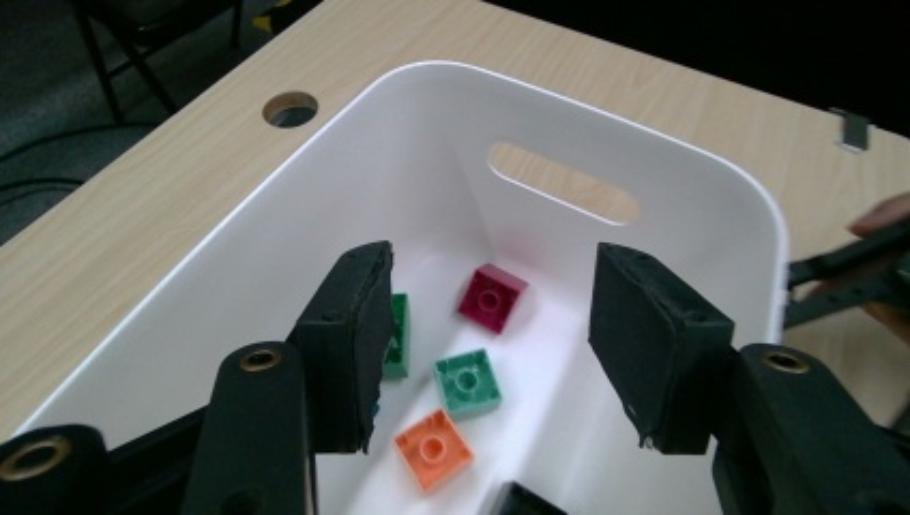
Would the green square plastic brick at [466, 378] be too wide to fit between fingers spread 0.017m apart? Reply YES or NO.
YES
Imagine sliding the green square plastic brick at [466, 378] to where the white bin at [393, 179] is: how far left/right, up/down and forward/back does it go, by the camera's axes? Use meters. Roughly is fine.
0.04m to the left / 0.11m up / 0.01m back
